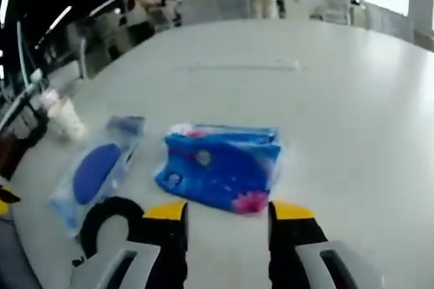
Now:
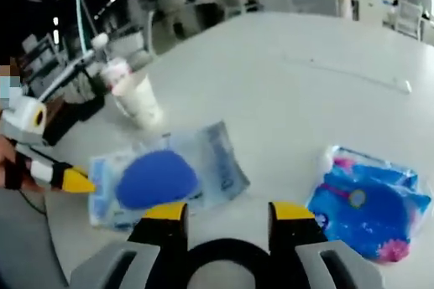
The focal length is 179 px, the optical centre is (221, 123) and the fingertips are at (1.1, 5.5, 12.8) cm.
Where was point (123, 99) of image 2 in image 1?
[56, 120]
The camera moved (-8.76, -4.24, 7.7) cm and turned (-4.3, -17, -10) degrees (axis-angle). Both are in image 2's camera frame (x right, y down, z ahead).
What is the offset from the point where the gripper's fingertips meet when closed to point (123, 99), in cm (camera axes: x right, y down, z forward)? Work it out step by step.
In image 1: (56, 120)
Lens distortion: too large to triangulate
Estimated depth ≈ 23.4 cm
Right of the camera ≈ -14.4 cm
Down from the camera ≈ -3.6 cm
Offset = (right, down, depth) − fingertips = (-14.4, -3.6, 23.4) − (1.1, 5.5, 12.8) = (-15.5, -9.1, 10.6) cm
Between the fingers? no
